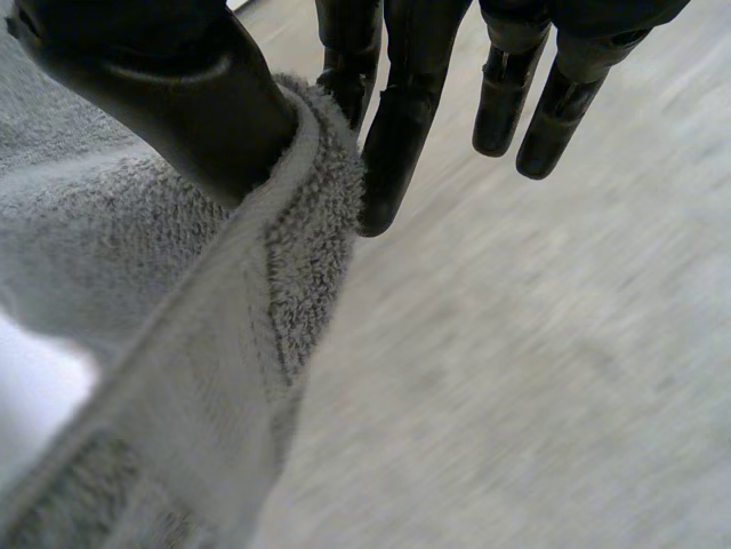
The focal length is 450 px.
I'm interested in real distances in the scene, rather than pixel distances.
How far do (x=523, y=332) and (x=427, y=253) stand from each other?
0.161 meters

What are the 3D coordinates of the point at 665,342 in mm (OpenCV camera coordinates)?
(351, 83, 515)

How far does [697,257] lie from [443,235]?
0.304m

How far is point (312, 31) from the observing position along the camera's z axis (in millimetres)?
792

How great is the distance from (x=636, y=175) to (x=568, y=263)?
15.2 centimetres

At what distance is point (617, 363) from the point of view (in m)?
0.520

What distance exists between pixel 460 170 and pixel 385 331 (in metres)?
0.254

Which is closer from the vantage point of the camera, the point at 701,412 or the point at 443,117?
the point at 701,412

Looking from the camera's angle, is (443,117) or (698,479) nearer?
(698,479)

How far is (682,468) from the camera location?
0.473m

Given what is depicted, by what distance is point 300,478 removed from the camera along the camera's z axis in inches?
21.76

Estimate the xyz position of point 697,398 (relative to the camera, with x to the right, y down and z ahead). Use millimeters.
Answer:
(370, 141, 491)

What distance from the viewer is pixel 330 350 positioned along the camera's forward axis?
602 millimetres

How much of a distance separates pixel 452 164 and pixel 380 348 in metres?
0.284

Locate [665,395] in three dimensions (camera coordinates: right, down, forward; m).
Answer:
(0.340, 0.139, 0.499)

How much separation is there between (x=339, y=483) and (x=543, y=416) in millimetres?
253

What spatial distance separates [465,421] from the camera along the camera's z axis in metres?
0.535

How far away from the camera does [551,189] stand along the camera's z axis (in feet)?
1.980

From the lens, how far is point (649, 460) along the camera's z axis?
482 millimetres

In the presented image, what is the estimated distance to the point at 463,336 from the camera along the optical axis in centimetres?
56.9
